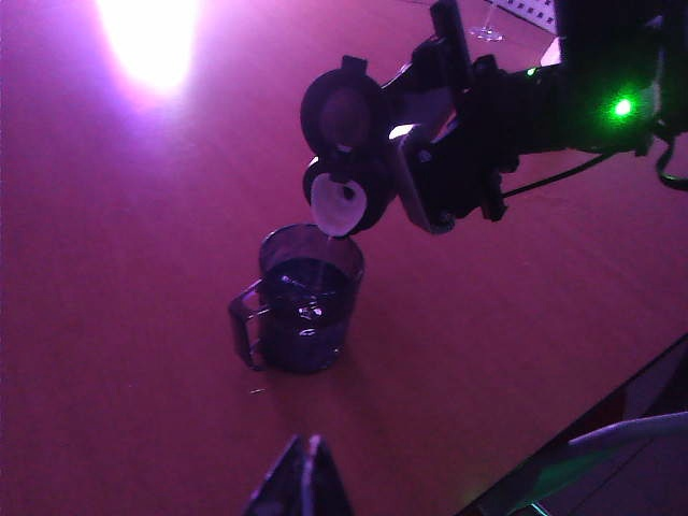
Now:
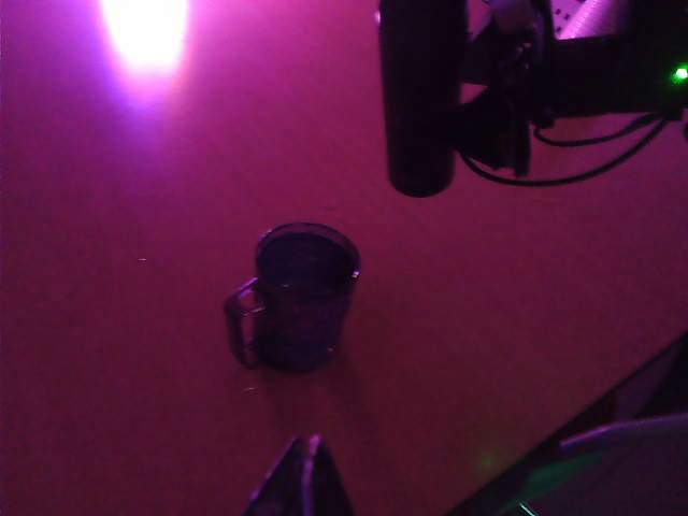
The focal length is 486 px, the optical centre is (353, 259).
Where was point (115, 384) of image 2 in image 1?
[122, 388]
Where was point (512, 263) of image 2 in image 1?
[516, 262]
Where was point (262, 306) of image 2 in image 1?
[267, 308]
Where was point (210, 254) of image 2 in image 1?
[214, 257]
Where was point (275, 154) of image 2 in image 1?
[277, 156]
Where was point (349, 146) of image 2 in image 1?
hidden
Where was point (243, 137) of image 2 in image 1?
[245, 139]
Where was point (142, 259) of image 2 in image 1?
[147, 263]
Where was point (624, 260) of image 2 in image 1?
[628, 257]
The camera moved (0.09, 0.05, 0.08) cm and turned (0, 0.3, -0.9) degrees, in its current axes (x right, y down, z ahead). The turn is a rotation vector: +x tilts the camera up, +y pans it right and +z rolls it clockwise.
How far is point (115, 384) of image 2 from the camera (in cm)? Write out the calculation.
Match in image 1: (122, 388)
Lens distortion: small
Without the rotation = (122, 388) rotated by (0, -0.3, 0.9) degrees = (117, 385)
Parallax in x = 117 - 115 = 2 px, too small to triangulate
Depth ~ 37.1 cm
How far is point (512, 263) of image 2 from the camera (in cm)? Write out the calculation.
Match in image 1: (516, 262)
Lens distortion: small
Without the rotation = (516, 262) rotated by (0, -0.3, 0.9) degrees = (513, 265)
Parallax in y = 265 - 263 = 2 px, too small to triangulate
Depth ~ 55.2 cm
